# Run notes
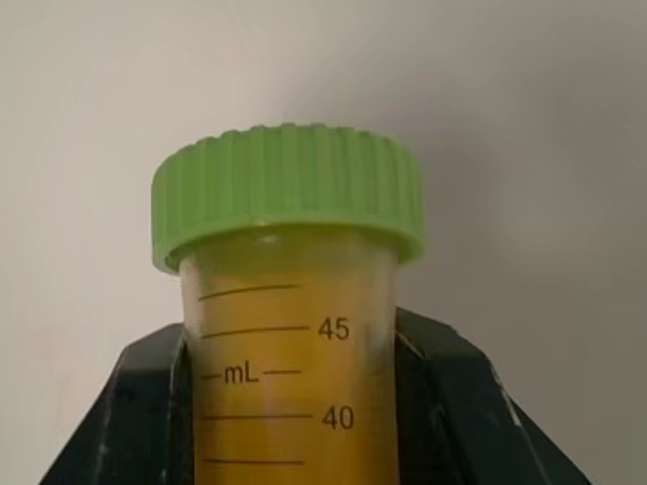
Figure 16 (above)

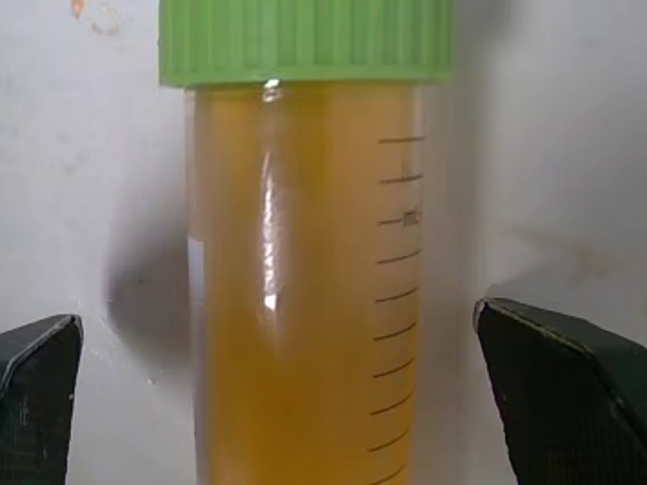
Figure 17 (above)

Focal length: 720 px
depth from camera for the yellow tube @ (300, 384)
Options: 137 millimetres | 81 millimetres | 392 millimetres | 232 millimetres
81 millimetres
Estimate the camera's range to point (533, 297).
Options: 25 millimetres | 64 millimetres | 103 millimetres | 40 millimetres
103 millimetres
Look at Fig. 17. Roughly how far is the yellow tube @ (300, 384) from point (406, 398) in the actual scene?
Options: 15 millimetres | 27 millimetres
15 millimetres
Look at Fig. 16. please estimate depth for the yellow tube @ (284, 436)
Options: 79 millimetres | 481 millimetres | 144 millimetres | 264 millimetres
79 millimetres
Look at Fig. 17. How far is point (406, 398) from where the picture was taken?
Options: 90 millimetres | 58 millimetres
90 millimetres
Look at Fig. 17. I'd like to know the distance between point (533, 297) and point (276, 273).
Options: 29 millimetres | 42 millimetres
42 millimetres
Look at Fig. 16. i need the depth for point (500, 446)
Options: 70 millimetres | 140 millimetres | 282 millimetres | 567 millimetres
70 millimetres
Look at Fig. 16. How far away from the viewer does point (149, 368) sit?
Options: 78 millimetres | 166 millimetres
78 millimetres
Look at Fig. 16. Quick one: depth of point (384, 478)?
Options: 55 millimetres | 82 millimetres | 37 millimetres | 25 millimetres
82 millimetres
